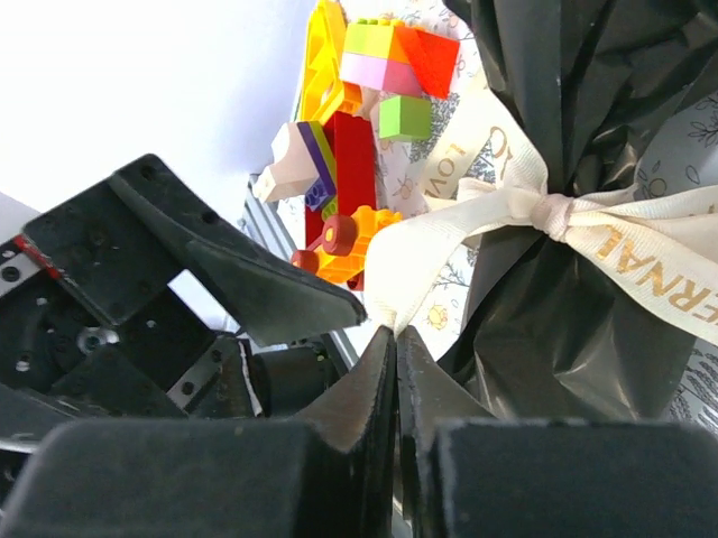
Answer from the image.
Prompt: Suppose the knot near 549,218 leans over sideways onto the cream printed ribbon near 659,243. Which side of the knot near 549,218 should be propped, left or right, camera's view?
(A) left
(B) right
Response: B

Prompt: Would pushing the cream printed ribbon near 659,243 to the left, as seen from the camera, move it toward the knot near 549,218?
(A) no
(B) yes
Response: B

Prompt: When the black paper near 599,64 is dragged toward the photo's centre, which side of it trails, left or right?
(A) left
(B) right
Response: B

